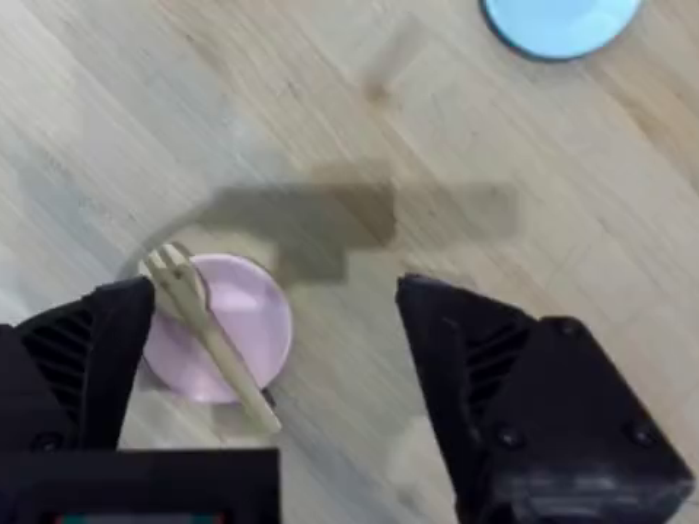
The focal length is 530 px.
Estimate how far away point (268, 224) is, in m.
0.28
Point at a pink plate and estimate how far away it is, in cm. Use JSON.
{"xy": [251, 307], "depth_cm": 28.0}
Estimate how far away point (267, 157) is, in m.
0.28
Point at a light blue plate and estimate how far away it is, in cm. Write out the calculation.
Position in the image: (558, 29)
Endpoints: (495, 29), (622, 29)
Span in pixels = 622 - 495 = 127 px
Actual span ≈ 6.1 cm
Depth = focal length * actual span / span in pixels = 530 * 6.1 / 127 = 25.5 cm
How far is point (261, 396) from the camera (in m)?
0.28
